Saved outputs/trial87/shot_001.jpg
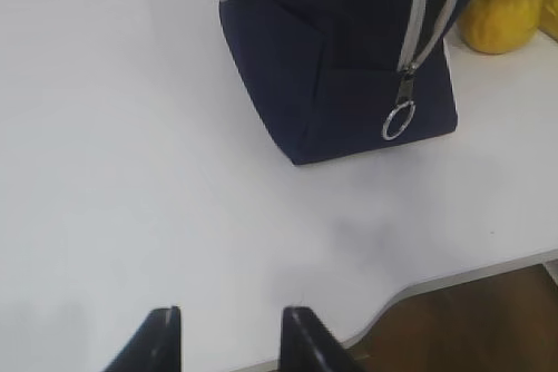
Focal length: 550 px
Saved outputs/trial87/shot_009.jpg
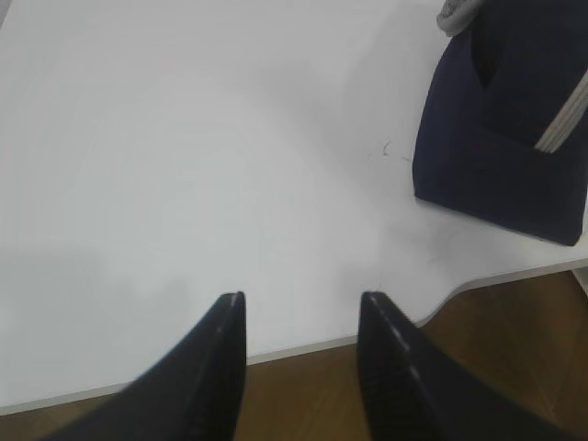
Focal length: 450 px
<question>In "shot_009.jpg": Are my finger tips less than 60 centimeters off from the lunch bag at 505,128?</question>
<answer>yes</answer>
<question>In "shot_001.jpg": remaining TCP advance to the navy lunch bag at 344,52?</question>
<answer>roughly 24.6 centimeters</answer>
